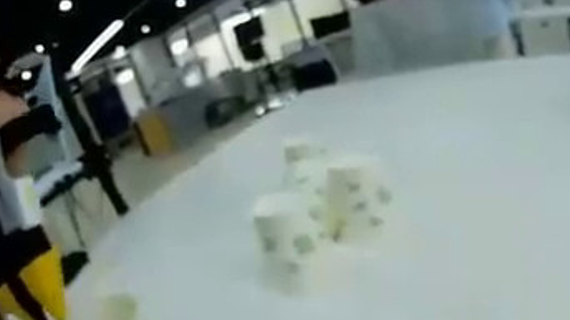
width across the paper cup at (358, 194):
63 mm
